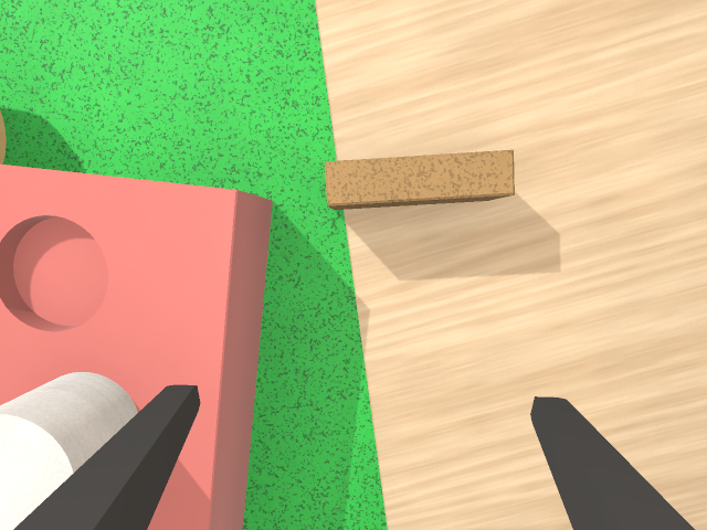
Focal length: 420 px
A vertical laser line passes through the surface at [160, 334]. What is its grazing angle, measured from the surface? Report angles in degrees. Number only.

90

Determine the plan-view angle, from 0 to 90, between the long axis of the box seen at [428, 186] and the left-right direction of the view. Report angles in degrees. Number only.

3

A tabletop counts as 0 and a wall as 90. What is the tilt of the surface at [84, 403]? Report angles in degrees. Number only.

90

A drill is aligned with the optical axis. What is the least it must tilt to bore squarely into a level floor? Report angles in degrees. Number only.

5

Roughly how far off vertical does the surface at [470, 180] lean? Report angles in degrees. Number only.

90

